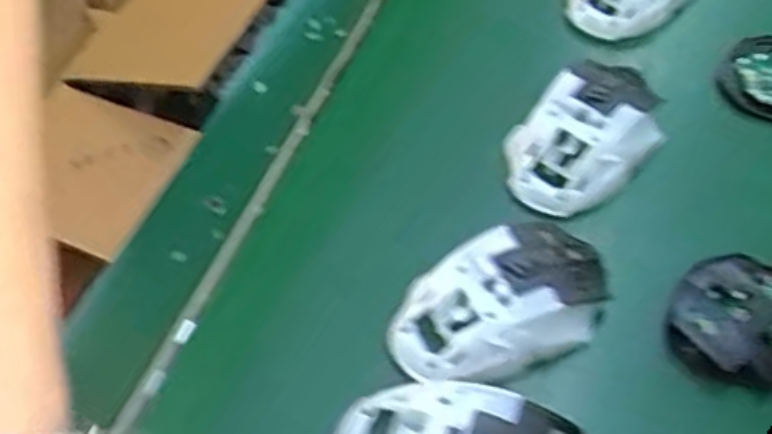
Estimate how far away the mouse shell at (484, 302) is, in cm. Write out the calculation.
Edges: (388, 350), (601, 258)
Actual size ≈ 11.5 cm
Size in pixels = sqrt((601 - 388)^2 + (350 - 258)^2) = 232 px
Focal length ≈ 970 px
Distance from the camera = focal length * actual size / size in pixels = 970 * 11.5 / 232 = 48.1 cm
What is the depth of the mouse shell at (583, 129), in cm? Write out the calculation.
Edges: (640, 73), (524, 206)
Actual size ≈ 10.1 cm
Size in pixels = sqrt((640 - 524)^2 + (206 - 73)^2) = 176 px
Distance from the camera = focal length * actual size / size in pixels = 970 * 10.1 / 176 = 55.7 cm
